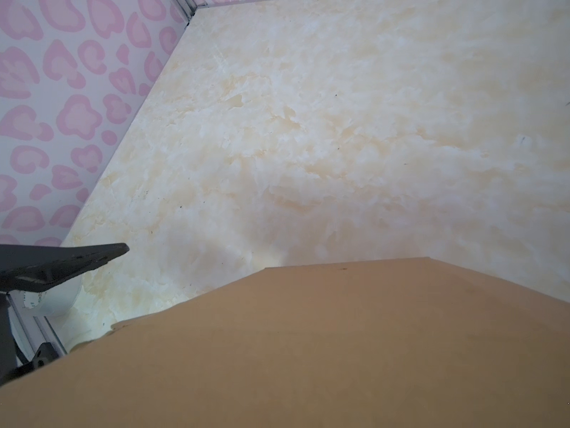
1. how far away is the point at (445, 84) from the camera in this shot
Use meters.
About 0.296 m.
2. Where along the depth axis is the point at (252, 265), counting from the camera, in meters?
The depth is 0.305 m.
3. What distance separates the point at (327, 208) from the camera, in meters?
Approximately 0.296 m.
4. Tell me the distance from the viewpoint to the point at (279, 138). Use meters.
It's about 0.355 m away.
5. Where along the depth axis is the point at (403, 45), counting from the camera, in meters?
Maybe 0.333 m.
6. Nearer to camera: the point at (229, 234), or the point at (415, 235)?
The point at (415, 235), by the look of it.
